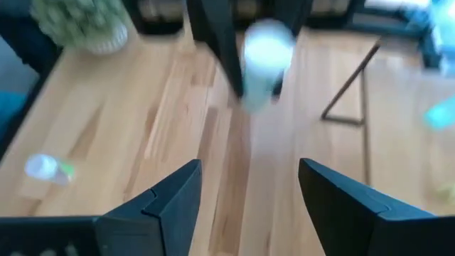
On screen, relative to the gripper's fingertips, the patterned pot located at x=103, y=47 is higher.
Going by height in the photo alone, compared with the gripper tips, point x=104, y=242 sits lower.
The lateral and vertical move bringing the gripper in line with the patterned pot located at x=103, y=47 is 25.2cm to the left and 4.7cm up.
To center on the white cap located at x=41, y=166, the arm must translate left.
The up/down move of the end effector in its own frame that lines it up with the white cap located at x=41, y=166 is 10.2cm down.
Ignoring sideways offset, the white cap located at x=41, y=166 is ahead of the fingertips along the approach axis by 17.7cm.
